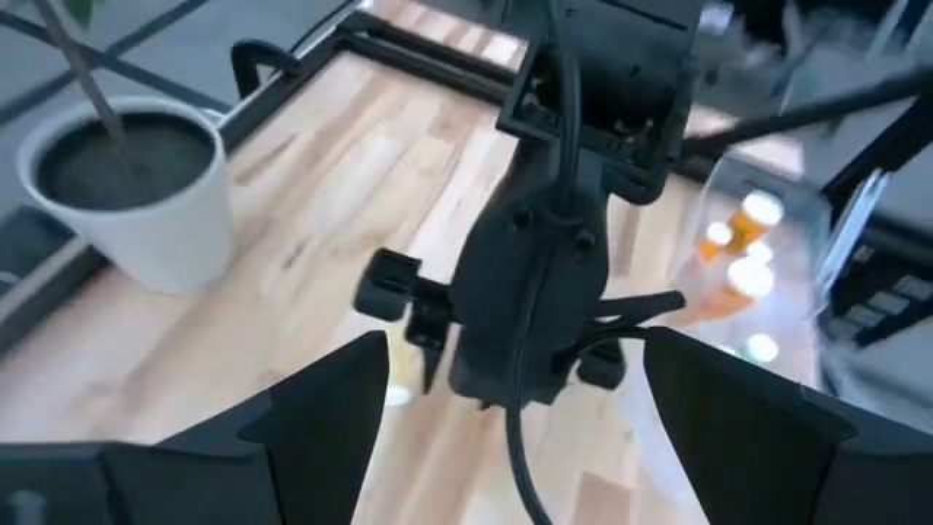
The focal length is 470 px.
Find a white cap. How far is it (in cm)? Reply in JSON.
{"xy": [763, 206], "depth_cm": 55.9}
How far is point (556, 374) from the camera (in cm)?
25.0
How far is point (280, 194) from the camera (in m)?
0.54
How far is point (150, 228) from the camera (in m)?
0.35
